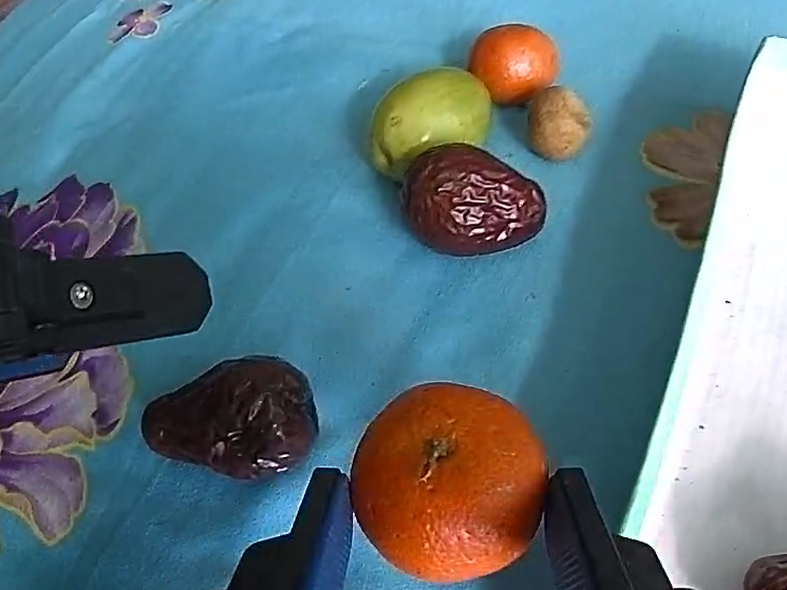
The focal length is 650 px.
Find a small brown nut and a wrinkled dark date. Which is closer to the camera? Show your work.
Small brown nut: pixel (557, 120), depth: about 21.4 cm
Wrinkled dark date: pixel (235, 417), depth: about 16.3 cm
Compare the depths: 16.3 < 21.4
Answer: wrinkled dark date
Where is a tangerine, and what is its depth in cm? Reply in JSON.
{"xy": [450, 478], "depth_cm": 10.9}
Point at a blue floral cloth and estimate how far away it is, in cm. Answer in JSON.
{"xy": [257, 185], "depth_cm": 24.2}
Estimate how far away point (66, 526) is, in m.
0.176
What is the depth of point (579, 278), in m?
0.196
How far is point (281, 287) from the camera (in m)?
0.212
